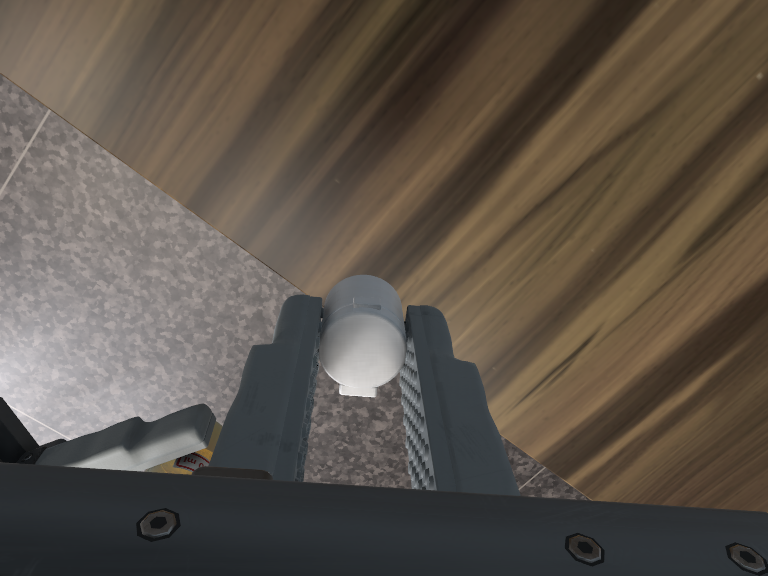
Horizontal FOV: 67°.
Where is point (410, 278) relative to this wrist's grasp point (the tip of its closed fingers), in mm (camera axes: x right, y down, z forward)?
(19, -17, 116)

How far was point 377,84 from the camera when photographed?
0.243 metres

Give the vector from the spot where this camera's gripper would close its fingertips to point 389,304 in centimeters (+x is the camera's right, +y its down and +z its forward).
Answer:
(0.8, -0.8, -1.2)

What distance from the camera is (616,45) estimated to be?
9.45 inches

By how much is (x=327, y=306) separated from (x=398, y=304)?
20 millimetres

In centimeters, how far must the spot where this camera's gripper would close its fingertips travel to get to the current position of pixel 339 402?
106.8

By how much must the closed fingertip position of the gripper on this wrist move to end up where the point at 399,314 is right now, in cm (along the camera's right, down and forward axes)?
(1.0, -0.5, -1.1)

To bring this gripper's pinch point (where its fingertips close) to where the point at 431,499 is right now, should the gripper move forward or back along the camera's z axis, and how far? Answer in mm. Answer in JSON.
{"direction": "back", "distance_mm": 89}

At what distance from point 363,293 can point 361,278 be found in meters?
0.010

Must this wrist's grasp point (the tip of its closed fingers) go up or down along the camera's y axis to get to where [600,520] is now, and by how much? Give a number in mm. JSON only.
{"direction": "down", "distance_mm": 18}

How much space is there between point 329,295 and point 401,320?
2.4 cm

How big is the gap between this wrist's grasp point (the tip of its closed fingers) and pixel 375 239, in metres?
0.113

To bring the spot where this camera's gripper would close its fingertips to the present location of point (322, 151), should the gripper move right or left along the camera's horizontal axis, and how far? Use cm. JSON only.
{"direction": "left", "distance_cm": 2.1}

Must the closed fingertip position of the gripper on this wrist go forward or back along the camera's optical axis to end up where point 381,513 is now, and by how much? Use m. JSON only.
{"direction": "back", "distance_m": 0.092}

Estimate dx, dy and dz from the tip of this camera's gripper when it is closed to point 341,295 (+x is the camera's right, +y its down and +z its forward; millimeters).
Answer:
(-5, -10, -9)

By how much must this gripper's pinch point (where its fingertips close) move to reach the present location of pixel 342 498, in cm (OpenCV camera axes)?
(0.1, 1.4, -9.1)

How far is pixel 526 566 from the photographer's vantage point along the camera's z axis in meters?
0.066

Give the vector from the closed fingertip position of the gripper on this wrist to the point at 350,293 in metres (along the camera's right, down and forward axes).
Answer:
(-0.003, -0.011, -0.011)

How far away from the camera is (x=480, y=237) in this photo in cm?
27.2

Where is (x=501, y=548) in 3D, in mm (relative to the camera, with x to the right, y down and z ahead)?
(14, 31, 68)
